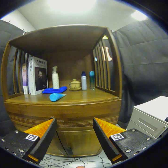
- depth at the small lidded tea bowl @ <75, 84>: 49.4 centimetres
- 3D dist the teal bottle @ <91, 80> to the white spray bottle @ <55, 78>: 25.7 centimetres
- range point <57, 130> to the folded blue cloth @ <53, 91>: 28.3 centimetres
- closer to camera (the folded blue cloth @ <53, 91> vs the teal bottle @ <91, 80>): the folded blue cloth
